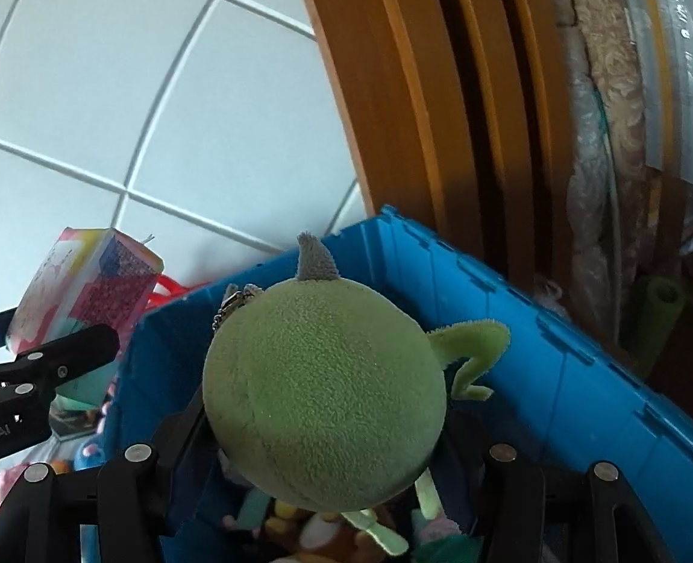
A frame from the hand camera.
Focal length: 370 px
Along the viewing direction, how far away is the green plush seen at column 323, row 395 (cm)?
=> It's roughly 7.5 cm from the lens.
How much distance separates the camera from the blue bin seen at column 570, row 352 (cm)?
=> Around 24.3 cm.
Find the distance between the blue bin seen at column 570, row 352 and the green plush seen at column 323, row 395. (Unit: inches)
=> Looks like 9.6 in.
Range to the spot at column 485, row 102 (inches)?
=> Around 23.9 in.
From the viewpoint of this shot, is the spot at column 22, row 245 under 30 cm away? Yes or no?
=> no
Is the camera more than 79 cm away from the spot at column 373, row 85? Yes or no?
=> no
